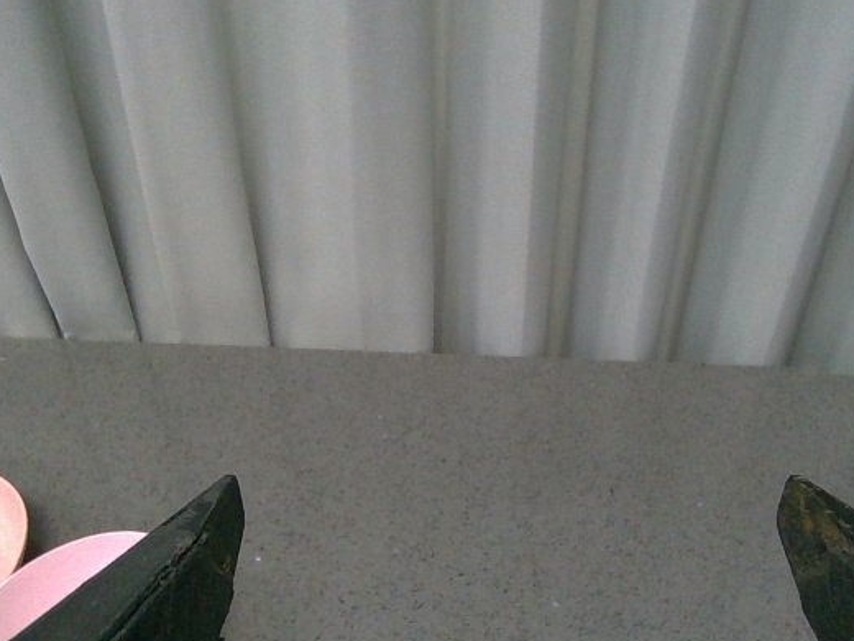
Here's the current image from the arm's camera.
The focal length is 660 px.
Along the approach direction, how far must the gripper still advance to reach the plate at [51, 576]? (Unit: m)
about 0.190m
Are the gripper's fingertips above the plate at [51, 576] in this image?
yes
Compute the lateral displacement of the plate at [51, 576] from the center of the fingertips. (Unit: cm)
24.4cm to the left
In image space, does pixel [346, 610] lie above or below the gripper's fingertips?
below
